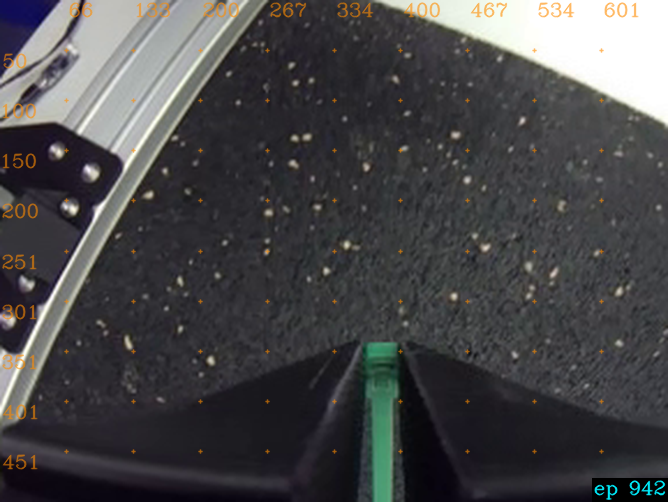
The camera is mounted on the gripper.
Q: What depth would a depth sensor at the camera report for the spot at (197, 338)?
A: roughly 0.331 m
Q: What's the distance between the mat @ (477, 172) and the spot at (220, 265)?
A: roughly 0.186 m
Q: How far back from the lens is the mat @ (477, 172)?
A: roughly 0.353 m
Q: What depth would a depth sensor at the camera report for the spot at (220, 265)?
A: roughly 0.345 m
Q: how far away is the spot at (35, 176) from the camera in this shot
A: roughly 0.337 m
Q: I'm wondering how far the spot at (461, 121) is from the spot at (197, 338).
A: roughly 0.238 m
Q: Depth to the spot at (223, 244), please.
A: roughly 0.349 m
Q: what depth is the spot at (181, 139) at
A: roughly 0.374 m
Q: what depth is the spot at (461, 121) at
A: roughly 0.366 m
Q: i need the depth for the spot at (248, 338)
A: roughly 0.329 m
